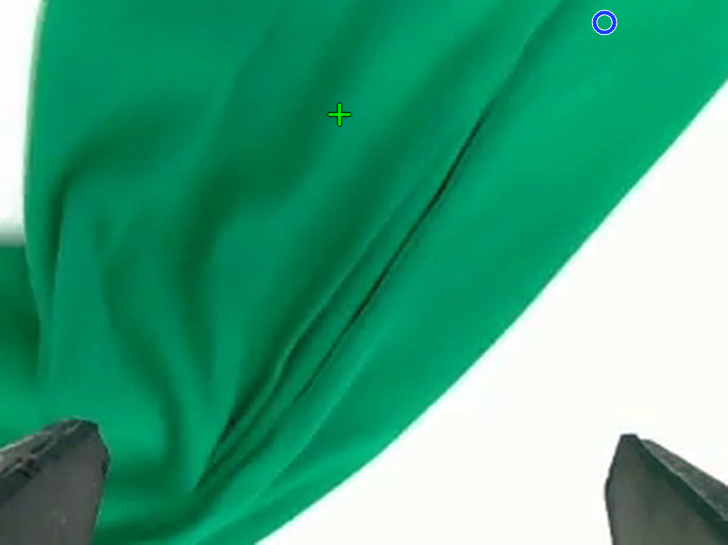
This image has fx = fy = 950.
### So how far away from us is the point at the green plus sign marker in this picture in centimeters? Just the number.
29.2

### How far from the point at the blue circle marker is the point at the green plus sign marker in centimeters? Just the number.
9.4

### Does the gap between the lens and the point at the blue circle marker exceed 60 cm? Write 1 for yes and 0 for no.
0

